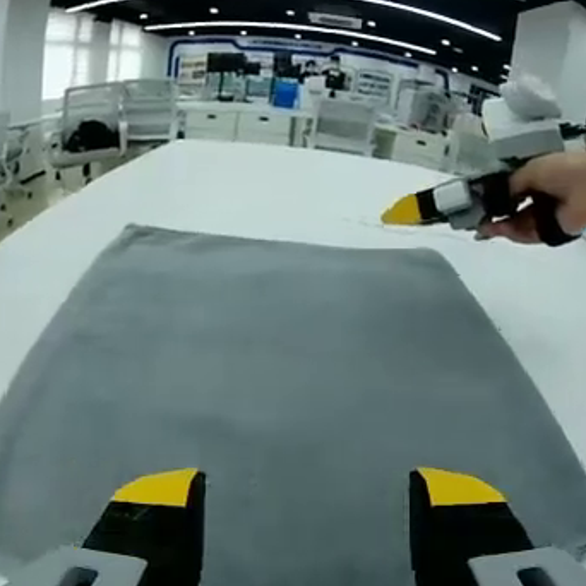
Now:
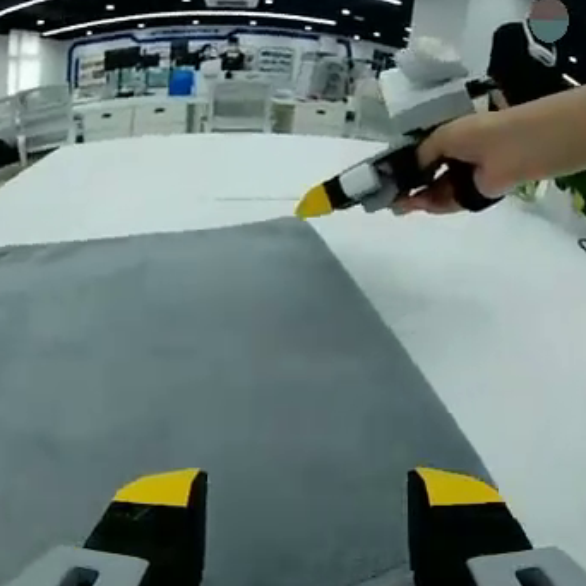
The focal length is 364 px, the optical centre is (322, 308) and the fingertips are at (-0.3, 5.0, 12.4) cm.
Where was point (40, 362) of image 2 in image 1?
[170, 345]
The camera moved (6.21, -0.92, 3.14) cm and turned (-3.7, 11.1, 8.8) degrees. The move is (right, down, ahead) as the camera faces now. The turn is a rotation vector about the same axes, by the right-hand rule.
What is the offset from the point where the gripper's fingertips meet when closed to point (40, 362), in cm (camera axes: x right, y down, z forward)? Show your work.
Same point in image 1: (170, 345)
Lens distortion: too large to triangulate
Depth by eye ~ 19.4 cm
Right of the camera ~ -19.6 cm
Down from the camera ~ 3.7 cm
Offset = (right, down, depth) - fingertips = (-19.6, 3.7, 19.4) - (-0.3, 5.0, 12.4) = (-19.3, -1.3, 7.0) cm
Would the fingertips close on that exact spot? no
